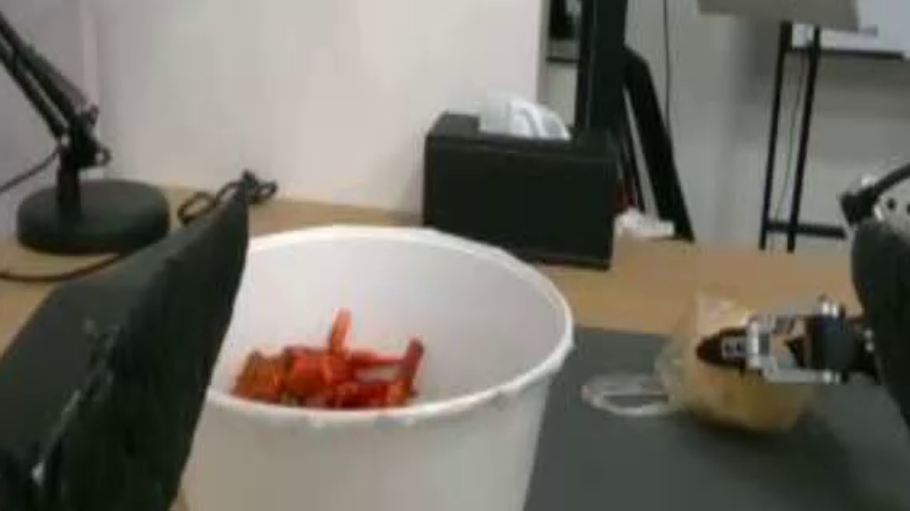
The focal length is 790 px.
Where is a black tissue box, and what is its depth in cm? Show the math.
Location: (533, 197)
Edge pixels: (425, 176), (617, 206)
Apparent span = √((617 - 425)² + (206 - 176)²) = 194 px
Physical span ≈ 19.4 cm
Distance = focal length · physical span / apparent span = 790 · 19.4 / 194 = 79.0 cm
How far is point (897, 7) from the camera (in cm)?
282.4
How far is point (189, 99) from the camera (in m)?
0.938
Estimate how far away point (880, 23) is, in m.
2.835
